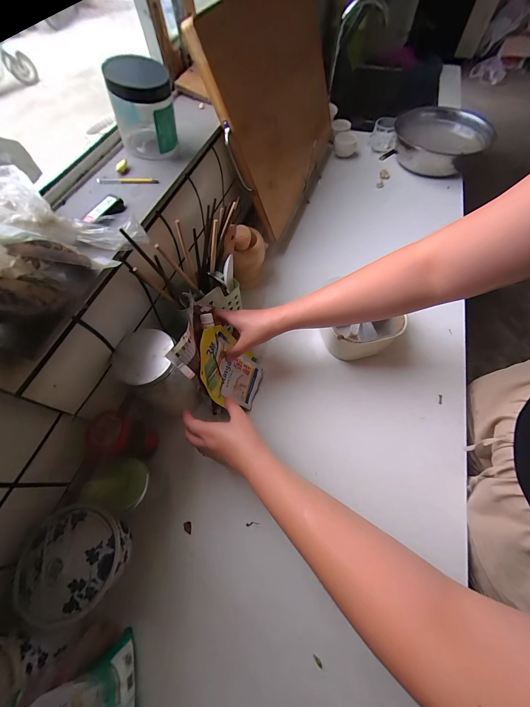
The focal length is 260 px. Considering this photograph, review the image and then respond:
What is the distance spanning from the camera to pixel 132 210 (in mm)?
371

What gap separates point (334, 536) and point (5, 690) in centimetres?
34.8

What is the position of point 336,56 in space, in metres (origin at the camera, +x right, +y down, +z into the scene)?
(0.228, -0.954, 0.849)

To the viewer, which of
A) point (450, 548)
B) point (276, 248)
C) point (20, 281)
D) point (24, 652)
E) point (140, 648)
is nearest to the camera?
point (20, 281)

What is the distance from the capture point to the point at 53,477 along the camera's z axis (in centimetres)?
38.1

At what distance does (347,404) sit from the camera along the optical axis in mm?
507

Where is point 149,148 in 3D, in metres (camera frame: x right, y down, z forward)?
(-0.178, -0.316, 0.408)

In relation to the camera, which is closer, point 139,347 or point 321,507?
point 321,507

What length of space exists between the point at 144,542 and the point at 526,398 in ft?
1.897

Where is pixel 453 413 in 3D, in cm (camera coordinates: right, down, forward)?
(34.4, 10.9, 48.1)

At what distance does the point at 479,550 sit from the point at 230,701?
393 mm

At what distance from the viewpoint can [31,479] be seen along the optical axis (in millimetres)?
364

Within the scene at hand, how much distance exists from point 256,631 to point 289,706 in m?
0.078

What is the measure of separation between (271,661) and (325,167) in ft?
3.662

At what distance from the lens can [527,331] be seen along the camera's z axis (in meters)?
1.367

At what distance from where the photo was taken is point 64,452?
15.40 inches

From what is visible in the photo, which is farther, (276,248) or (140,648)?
(276,248)

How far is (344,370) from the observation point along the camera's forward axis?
21.02 inches

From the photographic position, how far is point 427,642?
179mm

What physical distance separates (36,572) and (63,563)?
0.123ft

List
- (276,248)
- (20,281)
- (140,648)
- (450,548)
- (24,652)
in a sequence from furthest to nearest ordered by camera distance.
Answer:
1. (276,248)
2. (450,548)
3. (140,648)
4. (24,652)
5. (20,281)

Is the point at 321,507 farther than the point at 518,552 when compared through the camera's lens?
No

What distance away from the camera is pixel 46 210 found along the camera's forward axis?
295mm
